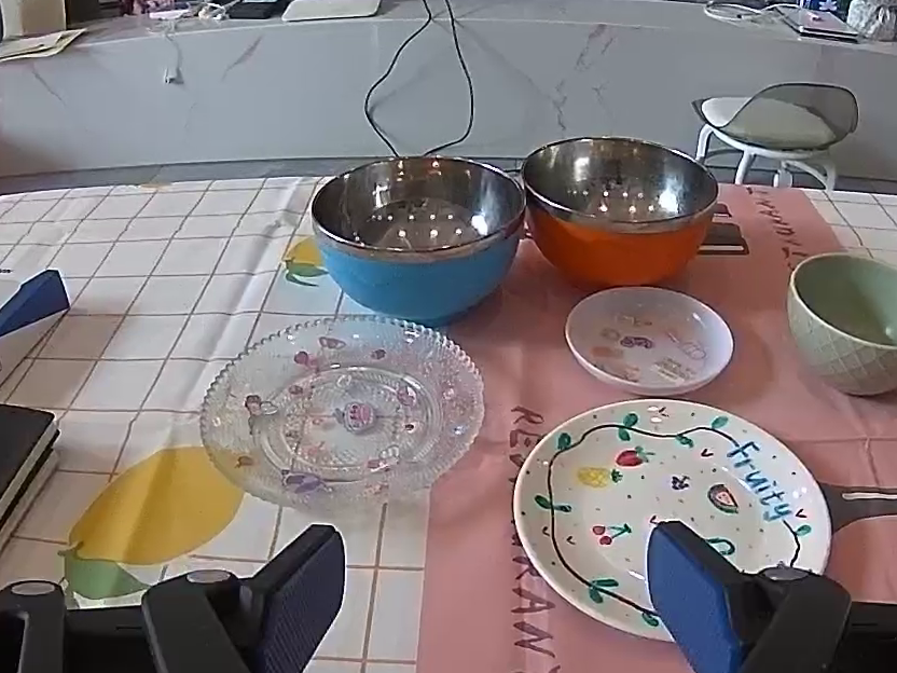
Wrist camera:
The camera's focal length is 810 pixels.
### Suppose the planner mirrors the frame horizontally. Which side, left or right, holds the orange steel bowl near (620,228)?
left

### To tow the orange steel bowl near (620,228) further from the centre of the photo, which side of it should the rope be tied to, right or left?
right

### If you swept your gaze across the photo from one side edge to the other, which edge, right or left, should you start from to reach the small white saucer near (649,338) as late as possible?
left

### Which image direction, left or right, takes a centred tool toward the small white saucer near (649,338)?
right

